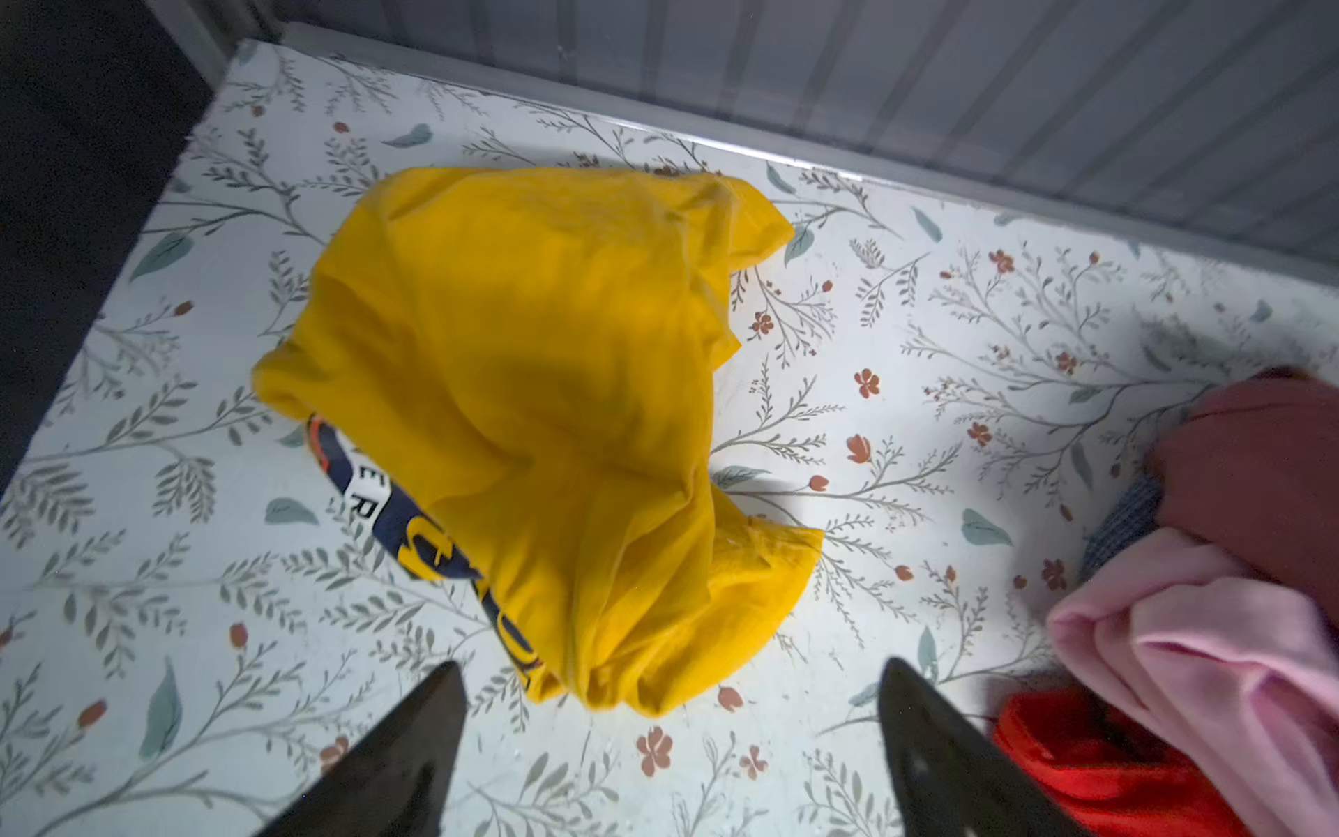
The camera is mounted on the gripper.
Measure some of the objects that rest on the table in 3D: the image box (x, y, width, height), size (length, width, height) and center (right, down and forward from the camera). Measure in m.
1. yellow shirt: [255, 169, 567, 547], [0.237, 0.216, 0.097], [-0.041, -0.018, 0.201] m

